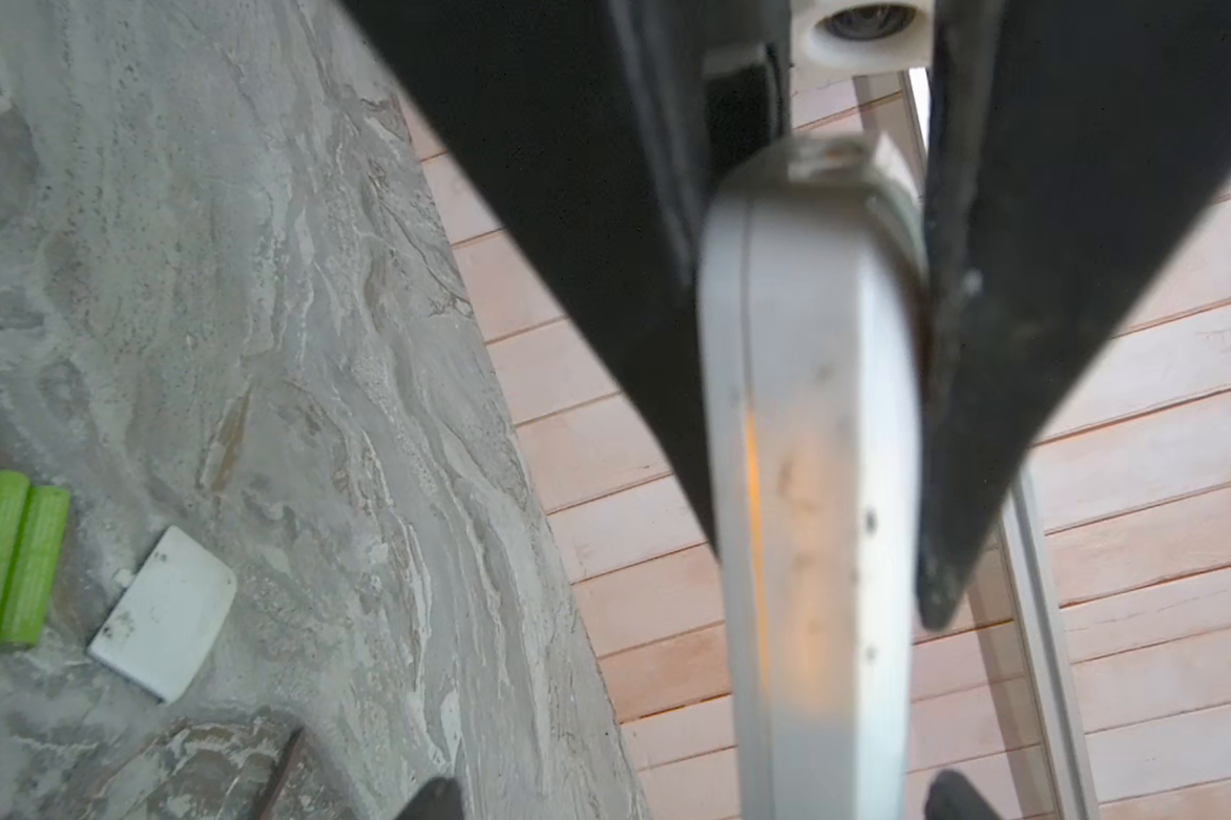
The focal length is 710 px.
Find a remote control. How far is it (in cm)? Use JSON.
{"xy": [813, 559], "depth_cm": 5.9}
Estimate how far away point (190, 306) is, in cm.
28.7
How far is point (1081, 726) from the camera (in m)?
0.59
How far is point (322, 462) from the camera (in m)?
0.34
